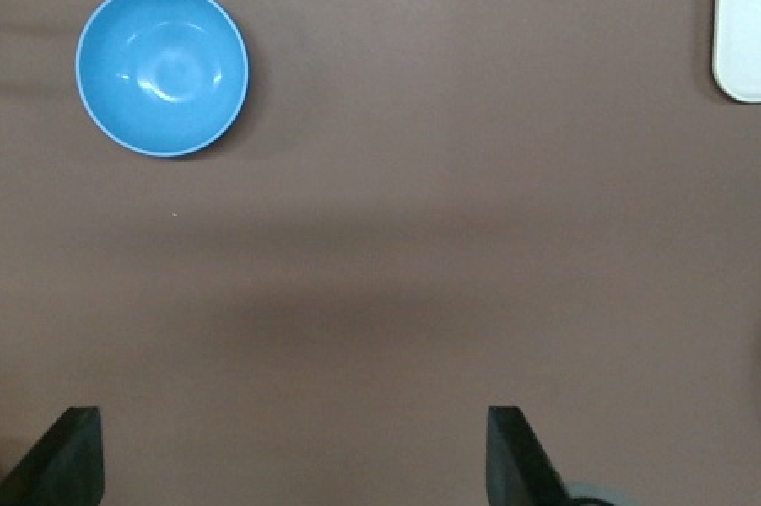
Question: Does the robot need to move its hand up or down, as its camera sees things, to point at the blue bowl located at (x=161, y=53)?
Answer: up

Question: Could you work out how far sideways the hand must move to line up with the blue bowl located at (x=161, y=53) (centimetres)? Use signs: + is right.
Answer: -13.6

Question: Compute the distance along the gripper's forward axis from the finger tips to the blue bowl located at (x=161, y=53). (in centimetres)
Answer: 38.8

